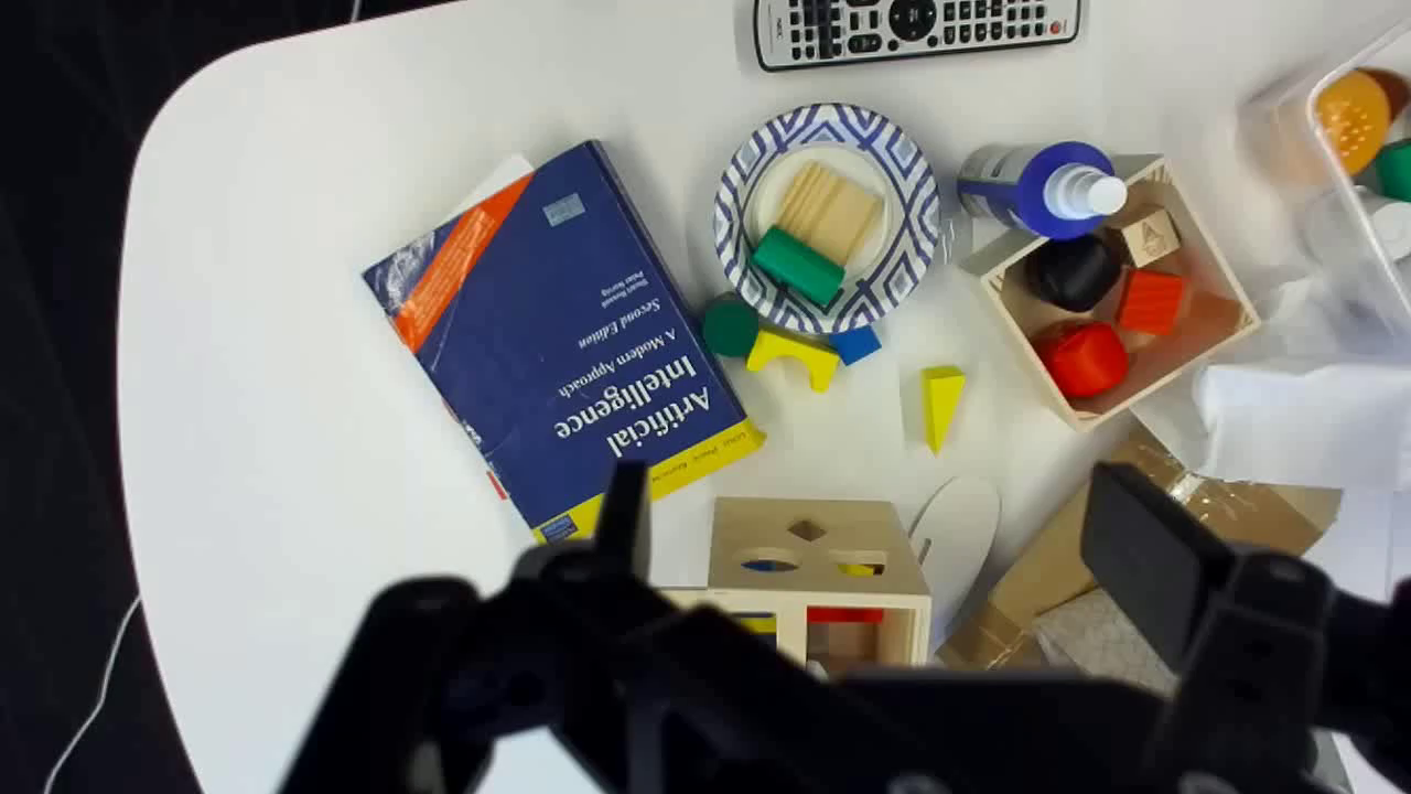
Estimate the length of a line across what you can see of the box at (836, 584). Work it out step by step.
Real size ≈ 14.0 cm
Opposite edges: (707, 582), (928, 587)
Size in pixels = √((928 − 707)² + (587 − 582)²) = 221 px
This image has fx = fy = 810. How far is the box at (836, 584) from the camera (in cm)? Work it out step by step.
Depth = focal length × real size ÷ size in pixels = 810 × 14.0 ÷ 221 = 51.3 cm
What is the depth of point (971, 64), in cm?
53.9
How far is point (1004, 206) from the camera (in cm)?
48.4
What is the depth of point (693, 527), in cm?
64.2
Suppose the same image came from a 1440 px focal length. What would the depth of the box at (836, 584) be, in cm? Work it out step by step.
Depth = focal length × real size ÷ size in pixels = 1440 × 14.0 ÷ 221 = 91.2 cm
